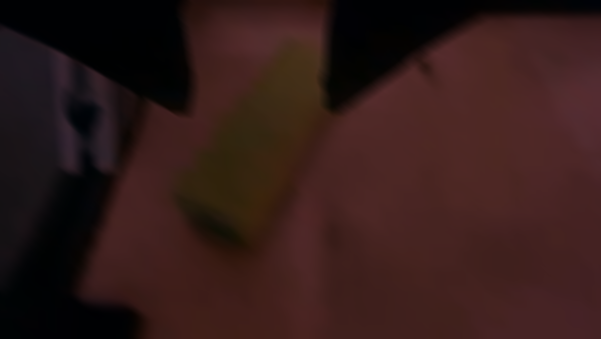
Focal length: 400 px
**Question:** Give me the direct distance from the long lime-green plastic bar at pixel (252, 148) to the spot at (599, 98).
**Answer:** Around 13.1 cm, point to point.

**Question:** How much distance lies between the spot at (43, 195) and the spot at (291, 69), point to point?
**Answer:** Straight line: 9.5 cm.

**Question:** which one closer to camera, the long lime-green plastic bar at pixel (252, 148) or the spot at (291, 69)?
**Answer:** That would be the long lime-green plastic bar at pixel (252, 148).

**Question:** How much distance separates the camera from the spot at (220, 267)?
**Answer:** The depth is 11.0 cm.

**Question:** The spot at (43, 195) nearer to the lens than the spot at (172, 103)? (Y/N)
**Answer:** N.

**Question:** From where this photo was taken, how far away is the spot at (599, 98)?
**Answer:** Around 14.9 cm.

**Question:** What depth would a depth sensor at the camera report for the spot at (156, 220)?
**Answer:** Maybe 11.9 cm.

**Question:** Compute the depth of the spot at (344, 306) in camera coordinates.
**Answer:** That's 10.4 cm.

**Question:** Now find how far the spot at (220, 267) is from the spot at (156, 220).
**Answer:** I get 2.6 cm.

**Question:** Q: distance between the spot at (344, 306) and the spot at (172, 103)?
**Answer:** That's roughly 6.8 cm.

